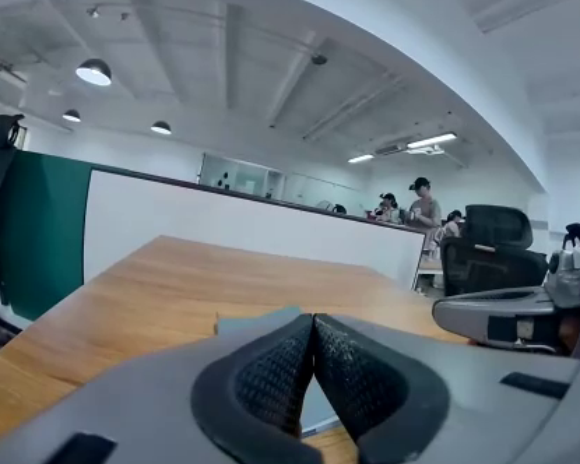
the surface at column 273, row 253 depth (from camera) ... 972 millimeters.
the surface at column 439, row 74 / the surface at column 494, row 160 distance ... 3914 millimeters.
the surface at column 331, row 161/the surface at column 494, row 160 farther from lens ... The surface at column 331, row 161.
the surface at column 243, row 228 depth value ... 917 millimeters.
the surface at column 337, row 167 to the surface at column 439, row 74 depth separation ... 4603 millimeters.
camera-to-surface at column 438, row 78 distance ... 1117 millimeters.
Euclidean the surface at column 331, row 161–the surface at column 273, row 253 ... 5341 millimeters.
